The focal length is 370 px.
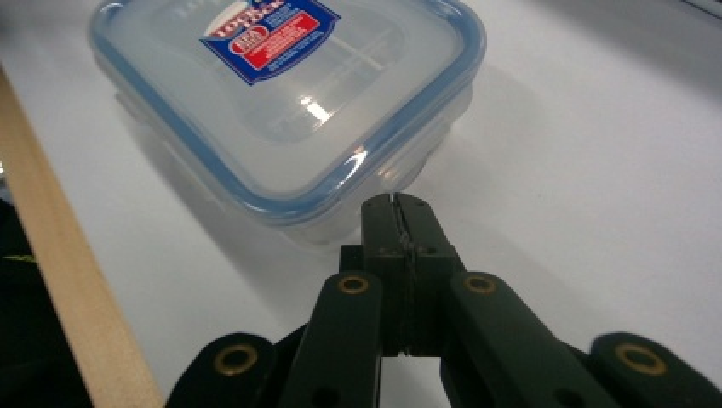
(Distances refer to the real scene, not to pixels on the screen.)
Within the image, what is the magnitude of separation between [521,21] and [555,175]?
8.4cm

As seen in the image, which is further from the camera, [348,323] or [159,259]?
[159,259]

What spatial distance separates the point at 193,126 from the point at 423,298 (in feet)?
0.266

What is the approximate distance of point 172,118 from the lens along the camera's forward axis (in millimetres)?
111

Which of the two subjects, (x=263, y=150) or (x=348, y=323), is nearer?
(x=348, y=323)

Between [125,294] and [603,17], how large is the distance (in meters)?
0.240

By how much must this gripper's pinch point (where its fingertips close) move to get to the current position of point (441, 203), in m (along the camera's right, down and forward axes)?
(0.023, -0.007, 0.031)

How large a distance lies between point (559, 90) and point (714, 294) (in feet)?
0.301

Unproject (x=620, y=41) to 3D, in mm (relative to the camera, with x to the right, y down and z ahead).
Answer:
(116, -72, 164)

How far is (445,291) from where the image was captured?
0.072 m

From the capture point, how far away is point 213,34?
12.0 cm

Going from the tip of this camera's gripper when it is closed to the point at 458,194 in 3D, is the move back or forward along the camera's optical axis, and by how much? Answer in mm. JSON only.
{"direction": "forward", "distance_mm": 32}

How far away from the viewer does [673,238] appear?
128 mm

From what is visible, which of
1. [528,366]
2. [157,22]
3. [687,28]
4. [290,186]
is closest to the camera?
[528,366]

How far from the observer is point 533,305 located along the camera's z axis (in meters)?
0.125

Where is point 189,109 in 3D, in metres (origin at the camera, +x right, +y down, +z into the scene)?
(-0.051, -0.028, 0.110)

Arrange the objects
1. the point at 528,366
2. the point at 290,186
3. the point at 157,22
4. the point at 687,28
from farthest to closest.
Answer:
the point at 687,28
the point at 157,22
the point at 290,186
the point at 528,366

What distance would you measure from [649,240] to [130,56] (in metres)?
0.189

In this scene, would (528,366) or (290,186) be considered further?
(290,186)

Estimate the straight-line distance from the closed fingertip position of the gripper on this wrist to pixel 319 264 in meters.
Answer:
0.039

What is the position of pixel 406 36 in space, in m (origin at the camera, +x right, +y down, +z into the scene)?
(0.014, -0.050, 0.111)

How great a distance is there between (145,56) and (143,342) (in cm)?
10.2

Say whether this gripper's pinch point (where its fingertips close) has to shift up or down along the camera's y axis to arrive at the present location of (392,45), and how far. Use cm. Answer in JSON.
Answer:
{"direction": "up", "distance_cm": 5.4}

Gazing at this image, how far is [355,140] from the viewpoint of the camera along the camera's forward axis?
0.100 m

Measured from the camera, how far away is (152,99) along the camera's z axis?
0.378ft

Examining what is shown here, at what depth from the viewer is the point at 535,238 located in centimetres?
13.4

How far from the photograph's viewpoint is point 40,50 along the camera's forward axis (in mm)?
208
